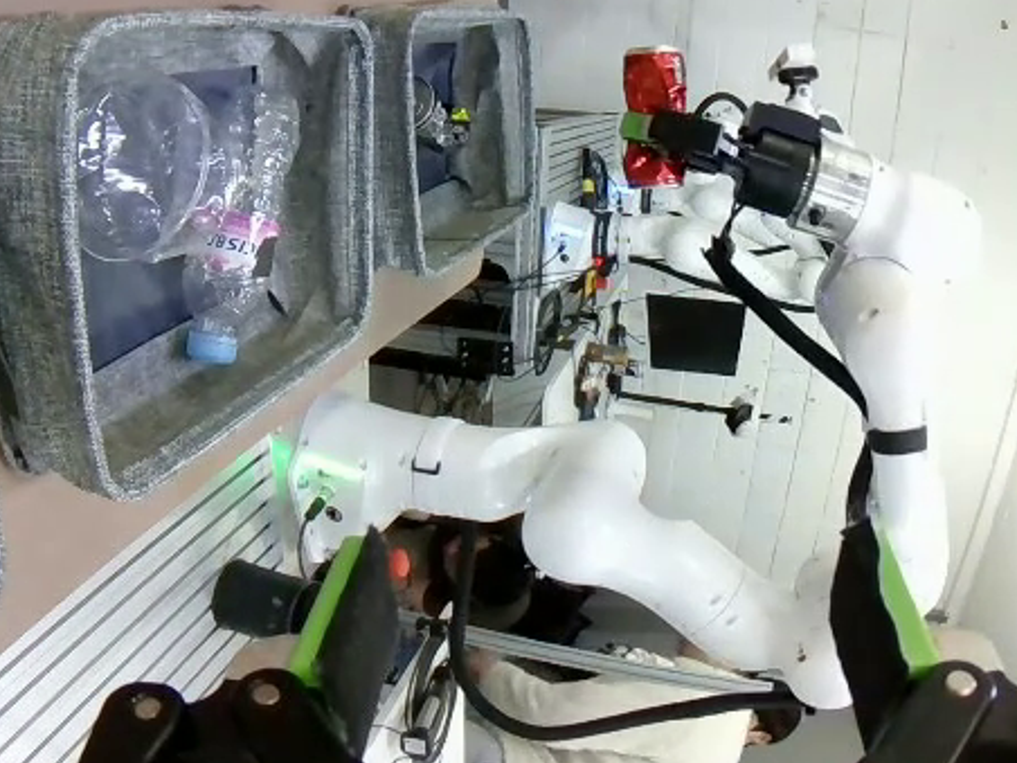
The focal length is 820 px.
Question: I need the width of the red can at <653, 66>.
1. 5 centimetres 2. 9 centimetres 3. 3 centimetres 4. 16 centimetres
Answer: 1

Question: Need depth of the bottle at <262, 120> from the camera.
1. 50 centimetres 2. 84 centimetres
Answer: 1

Question: Distance of the blue cap from the lens?
1. 47 centimetres 2. 33 centimetres 3. 16 centimetres 4. 23 centimetres
Answer: 1

